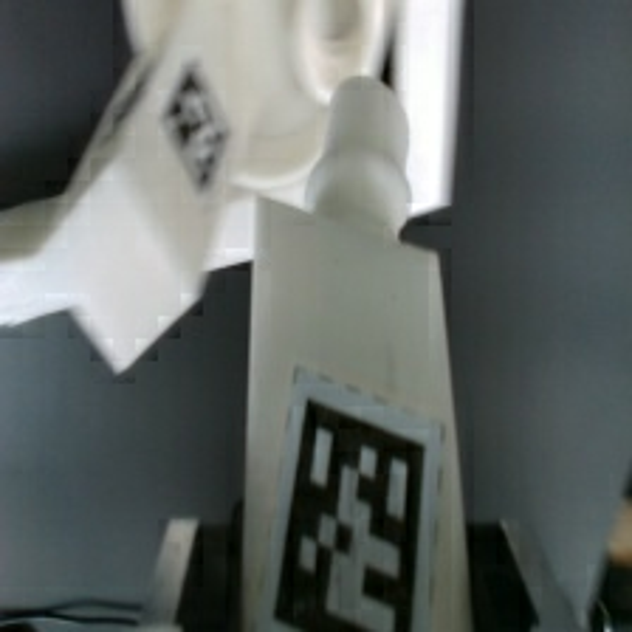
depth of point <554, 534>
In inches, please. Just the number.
14.9
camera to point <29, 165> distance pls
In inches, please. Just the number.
9.1
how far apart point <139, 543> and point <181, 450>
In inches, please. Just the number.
3.2
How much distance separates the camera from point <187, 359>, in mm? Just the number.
286
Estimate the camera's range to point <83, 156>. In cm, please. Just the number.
23.0
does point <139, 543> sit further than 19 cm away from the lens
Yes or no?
yes
